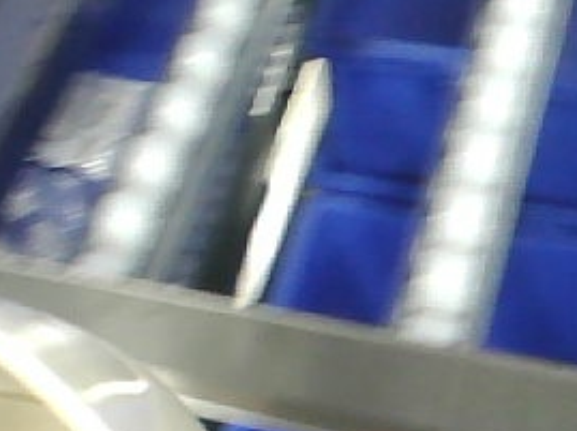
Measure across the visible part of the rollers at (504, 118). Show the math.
Physical size ≈ 4.6 cm
Edge pixels: (455, 105), (540, 129)
Size in pixels = √((540 - 455)² + (129 - 105)²) = 88 px
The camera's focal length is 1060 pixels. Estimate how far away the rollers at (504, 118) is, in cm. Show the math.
Distance = focal length · physical size / size in pixels = 1060 · 4.6 / 88 = 55.4 cm
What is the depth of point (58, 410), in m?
0.097
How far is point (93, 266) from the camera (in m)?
0.478
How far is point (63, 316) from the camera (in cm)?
44.7
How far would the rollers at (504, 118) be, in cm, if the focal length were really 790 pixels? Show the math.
Distance = focal length · physical size / size in pixels = 790 · 4.6 / 88 = 41.3 cm
